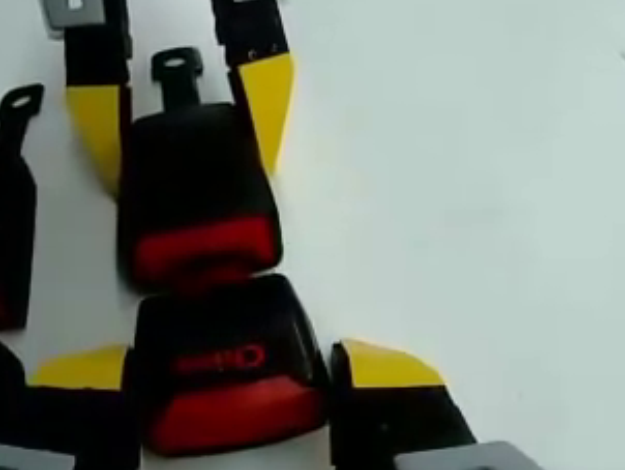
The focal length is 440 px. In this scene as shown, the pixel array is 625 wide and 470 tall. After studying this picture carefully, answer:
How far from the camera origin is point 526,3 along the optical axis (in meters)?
0.302

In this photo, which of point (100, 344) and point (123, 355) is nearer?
point (123, 355)

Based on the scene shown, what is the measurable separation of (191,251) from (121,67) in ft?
0.239

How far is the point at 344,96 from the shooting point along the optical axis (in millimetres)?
213

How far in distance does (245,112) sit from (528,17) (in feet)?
0.869

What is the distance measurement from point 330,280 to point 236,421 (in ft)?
0.207

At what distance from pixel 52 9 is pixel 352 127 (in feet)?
0.454

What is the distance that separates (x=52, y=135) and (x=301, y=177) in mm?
126

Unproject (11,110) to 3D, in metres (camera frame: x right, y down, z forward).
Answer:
(-0.162, -0.064, 0.190)

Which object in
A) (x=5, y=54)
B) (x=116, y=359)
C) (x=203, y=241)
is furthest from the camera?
(x=5, y=54)

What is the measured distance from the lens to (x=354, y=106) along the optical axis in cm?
20.8

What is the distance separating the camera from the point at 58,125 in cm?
19.1

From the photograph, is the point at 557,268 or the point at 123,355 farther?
the point at 557,268

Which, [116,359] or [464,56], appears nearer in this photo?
[116,359]

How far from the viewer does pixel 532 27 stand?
275mm

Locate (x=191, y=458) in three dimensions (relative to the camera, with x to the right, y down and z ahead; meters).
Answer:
(-0.032, 0.068, 0.114)

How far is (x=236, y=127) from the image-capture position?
0.157m

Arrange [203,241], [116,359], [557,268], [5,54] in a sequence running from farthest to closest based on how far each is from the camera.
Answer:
1. [5,54]
2. [557,268]
3. [203,241]
4. [116,359]

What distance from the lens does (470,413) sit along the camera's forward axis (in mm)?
127

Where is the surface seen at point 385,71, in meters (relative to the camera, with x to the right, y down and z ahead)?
(0.043, -0.087, 0.227)

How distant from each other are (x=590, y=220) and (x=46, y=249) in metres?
0.234

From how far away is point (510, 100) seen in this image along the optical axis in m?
0.220

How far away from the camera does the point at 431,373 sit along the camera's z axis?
9.6 centimetres
